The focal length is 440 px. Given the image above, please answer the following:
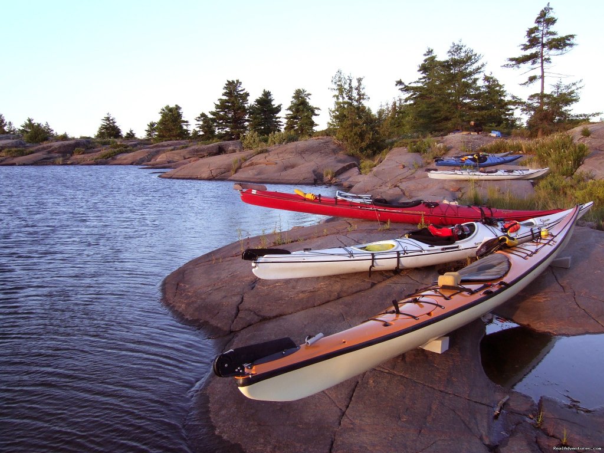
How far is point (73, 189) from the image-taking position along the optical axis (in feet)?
65.7

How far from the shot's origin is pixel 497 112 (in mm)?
28594

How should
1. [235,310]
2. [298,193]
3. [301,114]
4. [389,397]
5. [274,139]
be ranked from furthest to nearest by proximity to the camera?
[301,114] > [274,139] > [298,193] > [235,310] > [389,397]

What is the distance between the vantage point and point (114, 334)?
5.45 metres

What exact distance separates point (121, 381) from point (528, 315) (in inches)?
187

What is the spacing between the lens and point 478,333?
5.02m

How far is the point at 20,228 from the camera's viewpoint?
36.3 ft

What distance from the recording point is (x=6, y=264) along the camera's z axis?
26.6 feet

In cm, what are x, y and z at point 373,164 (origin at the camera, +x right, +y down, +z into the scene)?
(371, -325, 2308)

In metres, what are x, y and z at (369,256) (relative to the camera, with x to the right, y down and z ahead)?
(0.92, 0.41, 6.03)

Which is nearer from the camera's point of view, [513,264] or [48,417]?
[48,417]

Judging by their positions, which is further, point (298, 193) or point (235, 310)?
point (298, 193)

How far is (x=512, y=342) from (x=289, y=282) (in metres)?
2.89

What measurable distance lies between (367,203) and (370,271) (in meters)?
3.44

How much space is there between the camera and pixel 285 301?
5.80 meters

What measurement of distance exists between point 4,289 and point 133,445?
4.76m

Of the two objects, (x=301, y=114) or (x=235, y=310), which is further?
(x=301, y=114)

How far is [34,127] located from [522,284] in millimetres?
55136

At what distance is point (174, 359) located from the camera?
485cm

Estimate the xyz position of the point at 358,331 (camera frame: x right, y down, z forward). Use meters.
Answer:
(0.48, 0.88, 3.72)

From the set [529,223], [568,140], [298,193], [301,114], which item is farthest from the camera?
[301,114]

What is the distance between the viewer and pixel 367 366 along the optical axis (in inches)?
144

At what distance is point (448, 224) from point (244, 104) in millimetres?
40659
